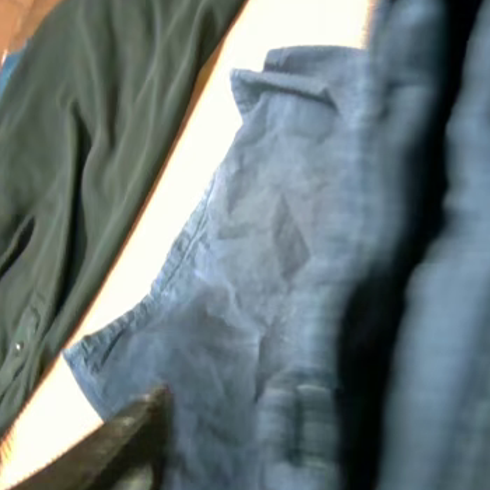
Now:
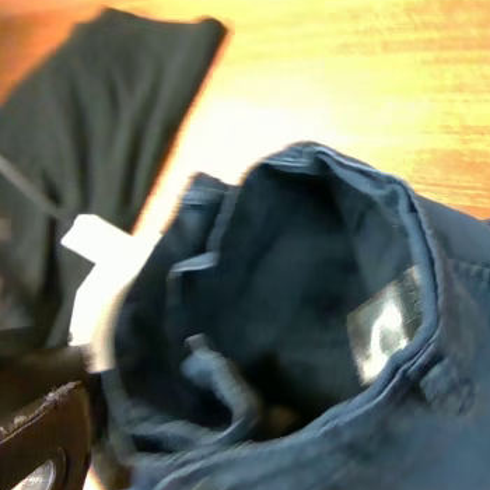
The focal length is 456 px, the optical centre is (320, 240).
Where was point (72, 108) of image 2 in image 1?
[105, 34]
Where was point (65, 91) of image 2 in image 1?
[98, 15]
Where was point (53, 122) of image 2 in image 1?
[86, 50]
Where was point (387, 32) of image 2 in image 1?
out of view
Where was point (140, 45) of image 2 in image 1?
out of view
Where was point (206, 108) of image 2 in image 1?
[245, 32]
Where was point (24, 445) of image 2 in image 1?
on the gripper
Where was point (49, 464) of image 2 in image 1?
on the gripper
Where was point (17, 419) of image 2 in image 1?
on the gripper
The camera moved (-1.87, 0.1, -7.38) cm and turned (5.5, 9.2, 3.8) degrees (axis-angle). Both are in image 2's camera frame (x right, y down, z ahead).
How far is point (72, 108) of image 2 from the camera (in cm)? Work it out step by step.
In image 1: (105, 34)
Lens distortion: small
With the camera's turn undone = (105, 34) rotated by (-5.5, -9.2, -3.8) degrees = (5, 86)
Disparity in x = 5 - 72 = -67 px
Pixels from centre = 5 - 320 = -315 px
Depth = (focal length × move right - pixels from centre × move ahead) / disparity = (456 × (-1.87) - (-315) × (-7.38)) / (-67) = (-852.72 - 2324.7) / (-67) = -3177.42 / (-67) = 47.4 cm
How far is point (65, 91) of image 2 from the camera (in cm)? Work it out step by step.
In image 1: (98, 15)
Lens distortion: small
With the camera's turn undone = (98, 15) rotated by (-5.5, -9.2, -3.8) degrees = (-3, 66)
Disparity in x = -3 - 65 = -68 px
Pixels from centre = -3 - 320 = -323 px
Depth = (focal length × move right - pixels from centre × move ahead) / disparity = (456 × (-1.87) - (-323) × (-7.38)) / (-68) = (-852.72 - 2383.74) / (-68) = -3236.46 / (-68) = 47.6 cm
